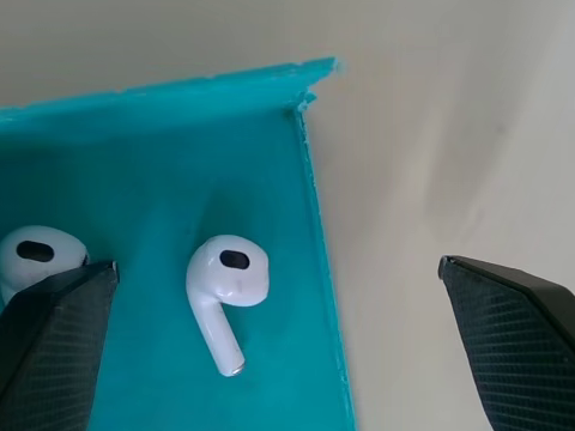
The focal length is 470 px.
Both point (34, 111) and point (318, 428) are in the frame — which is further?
point (318, 428)

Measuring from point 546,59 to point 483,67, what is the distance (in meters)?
0.02

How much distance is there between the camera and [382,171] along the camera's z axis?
12.1 centimetres

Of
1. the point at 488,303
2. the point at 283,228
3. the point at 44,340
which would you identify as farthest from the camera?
the point at 283,228

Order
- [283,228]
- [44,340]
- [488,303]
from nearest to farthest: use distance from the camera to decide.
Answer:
1. [44,340]
2. [488,303]
3. [283,228]

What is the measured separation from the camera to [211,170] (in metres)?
0.11

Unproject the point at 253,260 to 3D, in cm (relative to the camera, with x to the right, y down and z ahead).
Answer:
(-0.7, 1.0, 10.1)

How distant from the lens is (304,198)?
116 mm

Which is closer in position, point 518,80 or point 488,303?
point 488,303

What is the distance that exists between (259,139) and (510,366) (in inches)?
2.77

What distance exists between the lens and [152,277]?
4.20 inches

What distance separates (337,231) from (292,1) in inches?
2.20

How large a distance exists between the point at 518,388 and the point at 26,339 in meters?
0.07

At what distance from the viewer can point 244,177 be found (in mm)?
114

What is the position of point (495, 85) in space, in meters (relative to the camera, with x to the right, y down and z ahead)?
(0.053, -0.033, 0.126)

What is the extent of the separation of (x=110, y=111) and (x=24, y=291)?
3.3 centimetres

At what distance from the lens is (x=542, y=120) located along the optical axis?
12.9cm

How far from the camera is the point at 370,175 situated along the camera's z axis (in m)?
0.12

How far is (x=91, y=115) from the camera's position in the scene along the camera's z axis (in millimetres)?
78

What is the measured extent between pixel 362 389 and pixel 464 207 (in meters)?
0.05

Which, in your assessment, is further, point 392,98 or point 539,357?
point 392,98

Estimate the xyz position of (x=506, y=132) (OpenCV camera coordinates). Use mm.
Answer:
(57, -22, 127)

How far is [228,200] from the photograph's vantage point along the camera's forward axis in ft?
0.37
